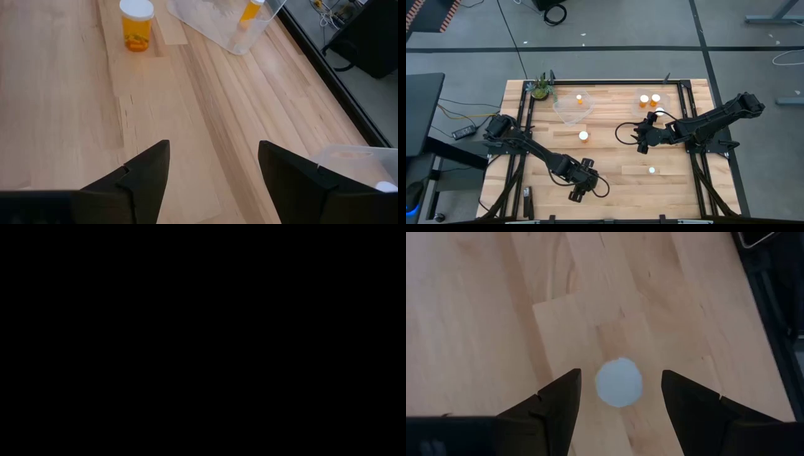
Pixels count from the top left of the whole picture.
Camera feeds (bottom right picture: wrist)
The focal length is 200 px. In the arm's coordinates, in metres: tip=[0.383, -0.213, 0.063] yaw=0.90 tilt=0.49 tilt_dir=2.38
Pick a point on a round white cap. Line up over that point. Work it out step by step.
Round white cap: pixel (619, 381)
Where the gripper would land: (623, 380)
Error right in the image ≈ -0.003 m
Error up in the image ≈ 0.000 m
Image right, in the arm's axes = (cos(yaw), sin(yaw)) = (cos(0.90), sin(0.90)) = (0.622, 0.783)
Image up, in the arm's axes = (-sin(yaw), cos(yaw)) = (-0.783, 0.622)
Move = error right × image right + error up × image up = -0.003 × (0.622, 0.783) + 0.000 × (-0.783, 0.622) = (-0.002, -0.002) m
New position = tip + move = (0.383, -0.213) + (-0.002, -0.002) = (0.381, -0.215) m
Length of the move = √((-0.002)² + (-0.002)²) = 0.003 m
Lined up already (within 0.02 m)? 0.003 < 0.02, so yes
